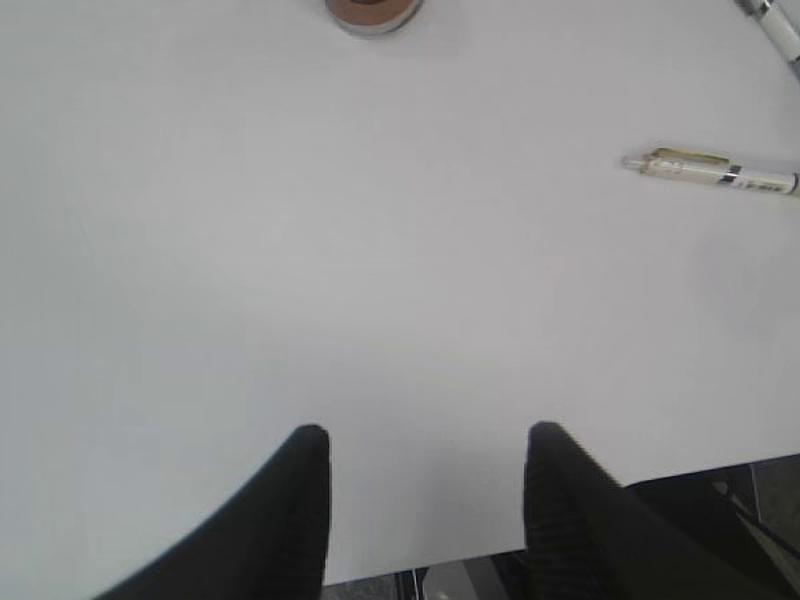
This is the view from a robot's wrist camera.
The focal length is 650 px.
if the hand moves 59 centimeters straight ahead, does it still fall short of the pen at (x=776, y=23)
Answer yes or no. no
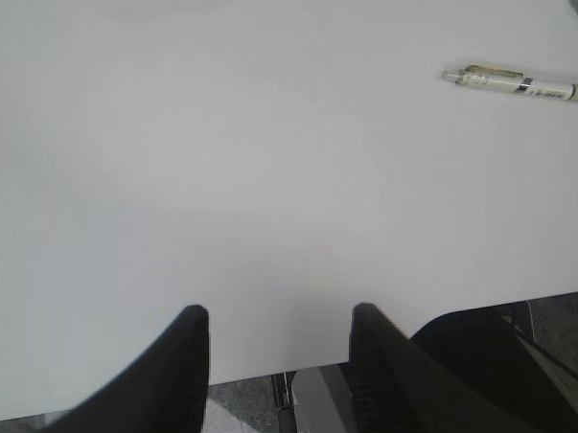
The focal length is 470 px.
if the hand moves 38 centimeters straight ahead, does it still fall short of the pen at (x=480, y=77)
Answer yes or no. no
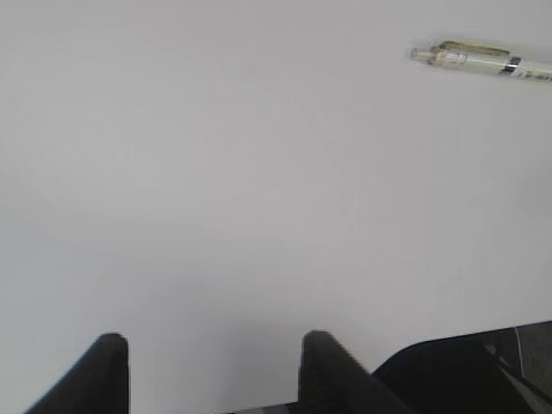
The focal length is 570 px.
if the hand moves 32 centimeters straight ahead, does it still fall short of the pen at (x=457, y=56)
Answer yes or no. no
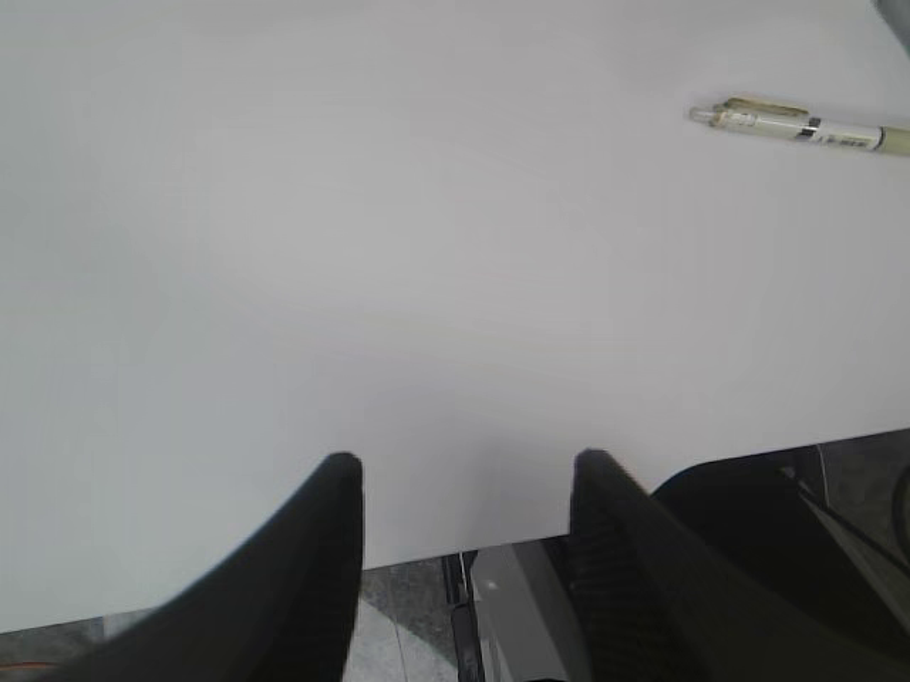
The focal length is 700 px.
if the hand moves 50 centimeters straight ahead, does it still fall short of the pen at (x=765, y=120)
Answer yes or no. no
